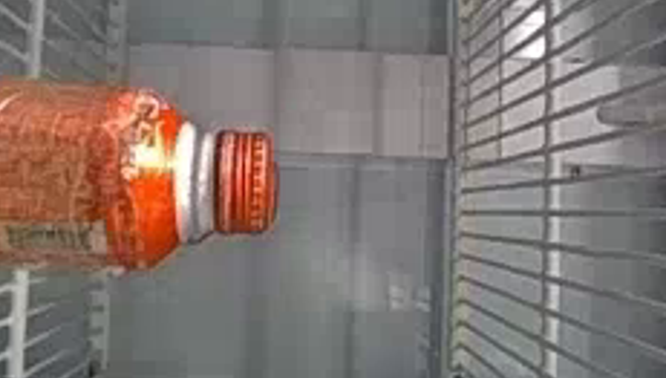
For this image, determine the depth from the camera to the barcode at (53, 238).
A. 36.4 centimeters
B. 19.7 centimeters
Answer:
B
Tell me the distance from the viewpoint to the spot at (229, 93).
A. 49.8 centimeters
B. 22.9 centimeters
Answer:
A
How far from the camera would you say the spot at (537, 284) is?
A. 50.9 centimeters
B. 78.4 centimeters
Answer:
A
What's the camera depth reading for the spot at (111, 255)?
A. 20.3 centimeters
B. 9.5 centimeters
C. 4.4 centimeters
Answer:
A
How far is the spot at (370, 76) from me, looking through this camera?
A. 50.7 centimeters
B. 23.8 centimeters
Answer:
A
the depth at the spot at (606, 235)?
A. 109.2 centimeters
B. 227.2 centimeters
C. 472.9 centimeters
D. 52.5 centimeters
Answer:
D
